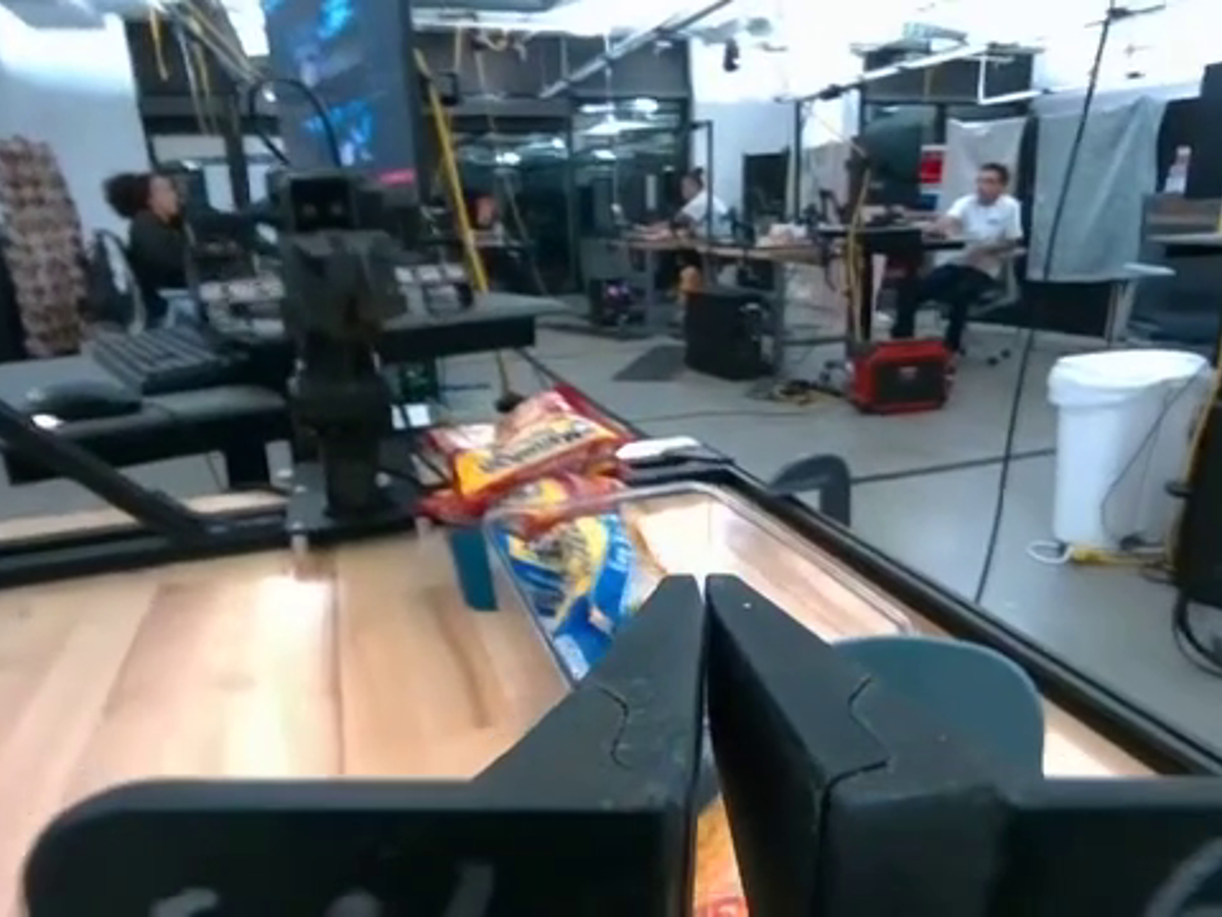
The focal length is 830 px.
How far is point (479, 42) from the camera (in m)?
5.192
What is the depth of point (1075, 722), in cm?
45.7
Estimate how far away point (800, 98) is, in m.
5.173
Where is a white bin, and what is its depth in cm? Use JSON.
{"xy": [1126, 393], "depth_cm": 242.2}
